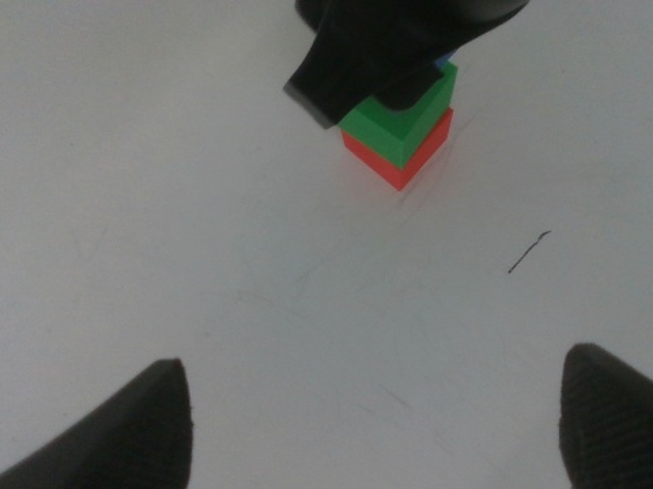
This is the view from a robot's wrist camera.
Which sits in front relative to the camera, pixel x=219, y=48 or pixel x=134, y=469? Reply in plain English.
Pixel x=134, y=469 is closest.
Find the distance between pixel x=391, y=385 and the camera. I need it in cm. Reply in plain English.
The depth is 39.1 cm.
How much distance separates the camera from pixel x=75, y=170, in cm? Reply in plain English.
It's about 45.4 cm away.
